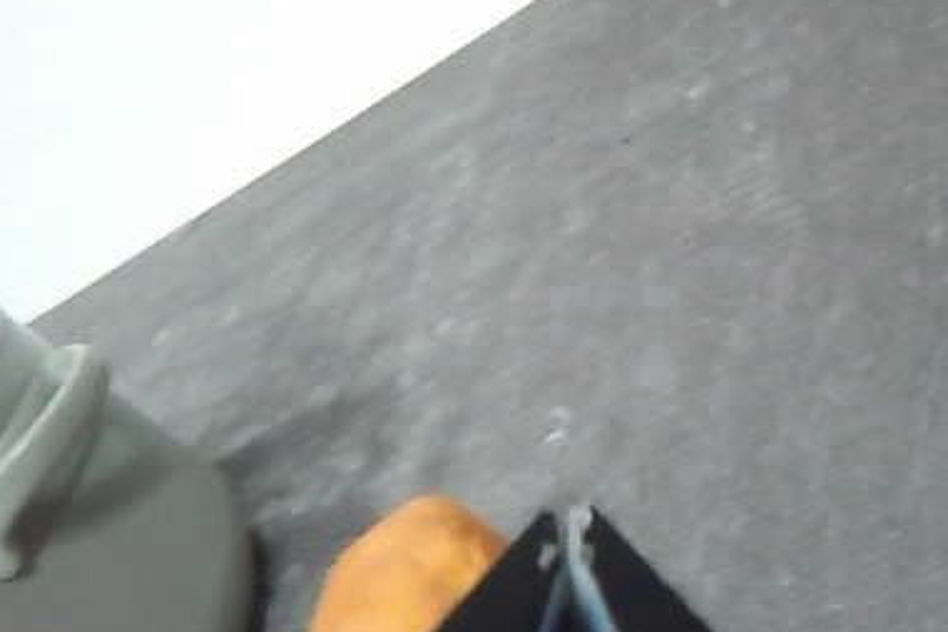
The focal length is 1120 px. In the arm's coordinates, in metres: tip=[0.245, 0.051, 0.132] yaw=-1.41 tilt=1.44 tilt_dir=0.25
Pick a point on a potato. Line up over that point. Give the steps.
Potato: pixel (389, 610)
Going straight down, the gripper lands: below the picture
Gap right in the picture ~ -0.093 m
Gap up in the picture ~ 0.094 m
Picture right, in the arm's axes = (cos(yaw), sin(yaw)) = (cos(-1.41), sin(-1.41)) = (0.160, -0.987)
Picture up, in the arm's axes = (-sin(yaw), cos(yaw)) = (0.987, 0.160)
Move = gap right * picture right + gap up * picture up = -0.093 * (0.160, -0.987) + 0.094 * (0.987, 0.160) = (0.078, 0.107) m
New position = tip + move = (0.245, 0.051) + (0.078, 0.107) = (0.323, 0.158) m
Distance to move = sqrt(0.078**2 + 0.107**2) = 0.132 m
Lined up to begin with (within 0.02 m)? 0.132 >= 0.02, so no
